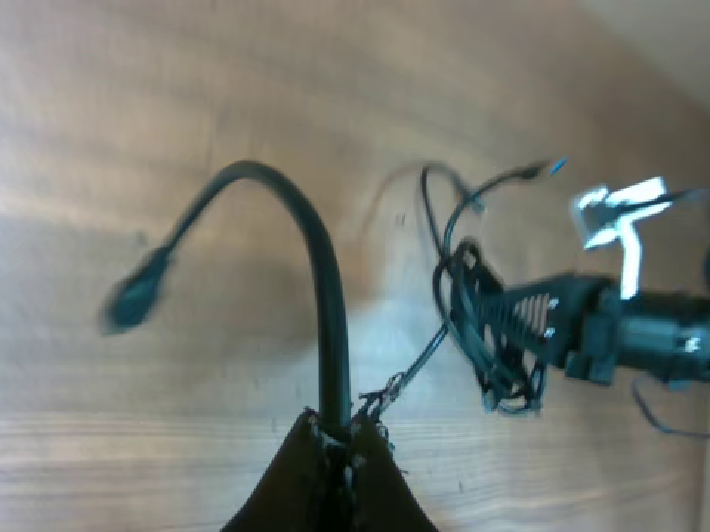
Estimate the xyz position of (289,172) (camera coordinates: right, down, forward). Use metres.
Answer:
(-0.053, -0.075, 0.384)

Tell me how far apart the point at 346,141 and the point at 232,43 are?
0.119m

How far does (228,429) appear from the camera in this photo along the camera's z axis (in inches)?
14.07

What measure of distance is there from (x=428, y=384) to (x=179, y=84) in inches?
13.53

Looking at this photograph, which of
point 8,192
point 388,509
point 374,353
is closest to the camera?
point 388,509

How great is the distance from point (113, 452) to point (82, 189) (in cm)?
17.5

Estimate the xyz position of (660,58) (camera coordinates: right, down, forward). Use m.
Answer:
(0.442, -0.301, 0.704)

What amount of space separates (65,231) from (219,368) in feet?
0.461

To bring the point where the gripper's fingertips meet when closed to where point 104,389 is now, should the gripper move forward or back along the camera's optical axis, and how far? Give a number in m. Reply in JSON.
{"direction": "forward", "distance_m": 0.213}

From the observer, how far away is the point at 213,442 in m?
0.352

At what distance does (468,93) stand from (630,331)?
0.975 ft

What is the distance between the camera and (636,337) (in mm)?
312

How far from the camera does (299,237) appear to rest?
0.390m

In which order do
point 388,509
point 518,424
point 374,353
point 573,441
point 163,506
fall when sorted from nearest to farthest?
1. point 388,509
2. point 163,506
3. point 374,353
4. point 518,424
5. point 573,441

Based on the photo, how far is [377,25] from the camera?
1.423 feet

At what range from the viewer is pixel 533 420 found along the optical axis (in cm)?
57.2

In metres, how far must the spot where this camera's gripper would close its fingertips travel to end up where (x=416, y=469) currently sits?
0.411

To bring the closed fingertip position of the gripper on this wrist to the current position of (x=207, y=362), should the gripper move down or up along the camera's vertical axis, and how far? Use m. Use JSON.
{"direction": "down", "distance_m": 0.037}

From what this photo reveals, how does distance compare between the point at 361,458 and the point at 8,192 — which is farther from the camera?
the point at 8,192

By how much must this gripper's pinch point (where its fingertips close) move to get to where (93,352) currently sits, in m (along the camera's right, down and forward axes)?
(-0.166, 0.022, 0.210)

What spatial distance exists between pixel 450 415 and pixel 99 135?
1.317ft

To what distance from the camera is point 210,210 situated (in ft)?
1.142

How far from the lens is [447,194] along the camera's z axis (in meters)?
0.486

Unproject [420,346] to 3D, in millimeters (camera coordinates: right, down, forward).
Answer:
(63, 78, 468)

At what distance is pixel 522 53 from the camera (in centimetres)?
55.2

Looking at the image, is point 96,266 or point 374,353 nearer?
point 96,266

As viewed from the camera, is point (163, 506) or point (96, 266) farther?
point (163, 506)
